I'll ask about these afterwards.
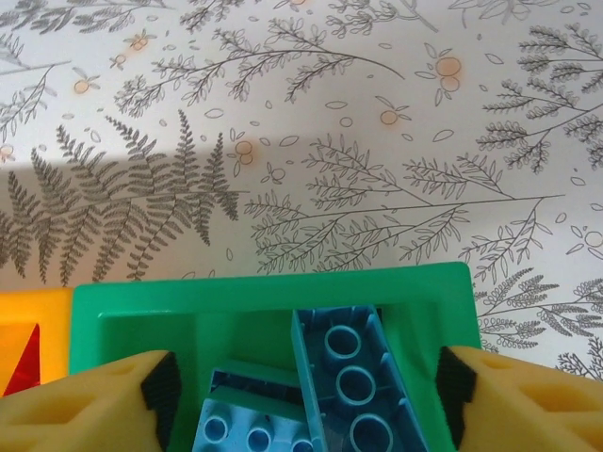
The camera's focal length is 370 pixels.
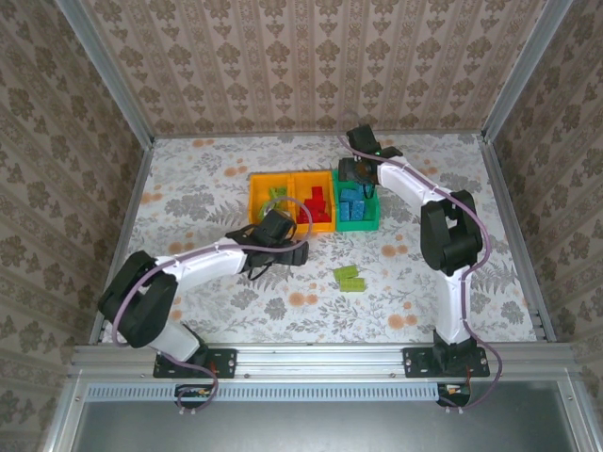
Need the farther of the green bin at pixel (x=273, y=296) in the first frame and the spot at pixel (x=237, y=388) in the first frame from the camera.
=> The spot at pixel (x=237, y=388) in the first frame
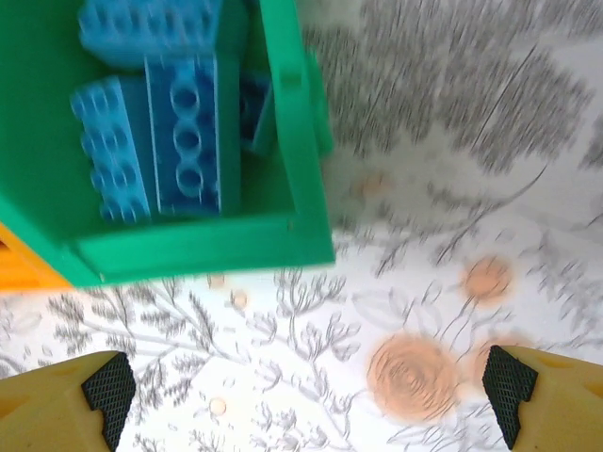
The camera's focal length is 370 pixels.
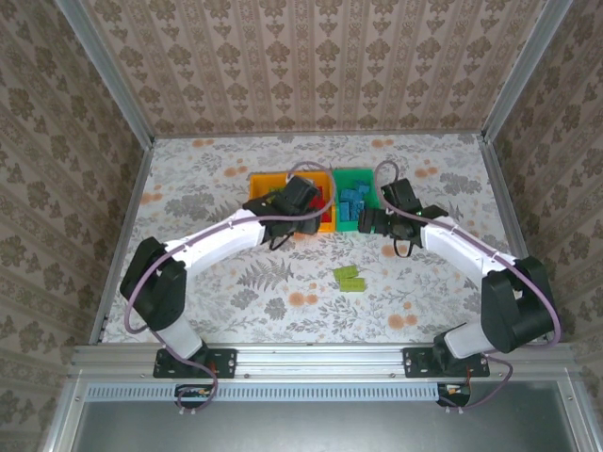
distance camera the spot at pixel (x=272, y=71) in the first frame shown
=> 204 mm
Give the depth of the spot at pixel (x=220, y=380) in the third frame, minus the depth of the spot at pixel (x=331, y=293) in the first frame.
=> 77 mm
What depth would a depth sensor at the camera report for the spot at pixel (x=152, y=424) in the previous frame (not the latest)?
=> 192 mm
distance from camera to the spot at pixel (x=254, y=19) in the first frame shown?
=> 210 mm
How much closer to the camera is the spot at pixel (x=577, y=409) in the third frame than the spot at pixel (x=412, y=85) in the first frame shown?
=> 132 mm
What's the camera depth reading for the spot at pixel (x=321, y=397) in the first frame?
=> 120 mm
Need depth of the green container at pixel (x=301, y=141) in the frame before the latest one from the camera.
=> 113 mm
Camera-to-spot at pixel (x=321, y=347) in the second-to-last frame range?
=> 176 mm
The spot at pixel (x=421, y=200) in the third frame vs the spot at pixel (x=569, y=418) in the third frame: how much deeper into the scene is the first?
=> 105 mm
